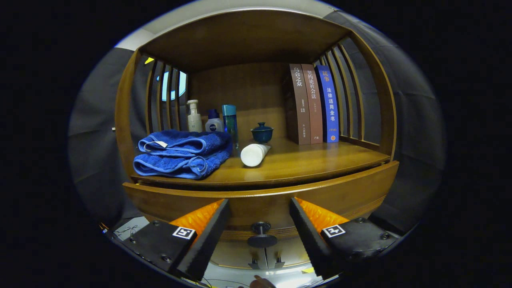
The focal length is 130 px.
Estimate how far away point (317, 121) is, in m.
0.325
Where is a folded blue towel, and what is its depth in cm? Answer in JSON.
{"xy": [181, 154], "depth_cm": 17.8}
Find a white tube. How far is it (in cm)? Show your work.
Position in the image: (254, 154)
Edges: (244, 147), (263, 159)
Size in the image = sqrt((263 - 244)^2 + (159 - 147)^2) = 22 px
Physical size ≈ 3.6 cm
Distance from the camera = focal length * physical size / size in the image = 130 * 3.6 / 22 = 21.3 cm
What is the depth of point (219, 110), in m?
0.471
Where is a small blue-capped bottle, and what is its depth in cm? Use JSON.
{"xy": [214, 122], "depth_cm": 37.5}
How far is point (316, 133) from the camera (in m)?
0.334
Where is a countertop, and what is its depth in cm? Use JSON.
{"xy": [311, 160], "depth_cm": 21.8}
